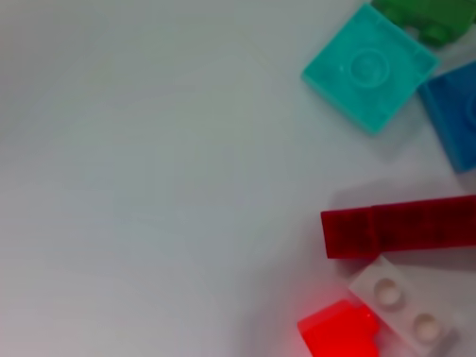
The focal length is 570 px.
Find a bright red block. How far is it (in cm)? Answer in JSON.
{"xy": [340, 331], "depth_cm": 17.9}
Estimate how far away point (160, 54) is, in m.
0.209
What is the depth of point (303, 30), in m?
0.203
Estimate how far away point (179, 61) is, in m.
0.207
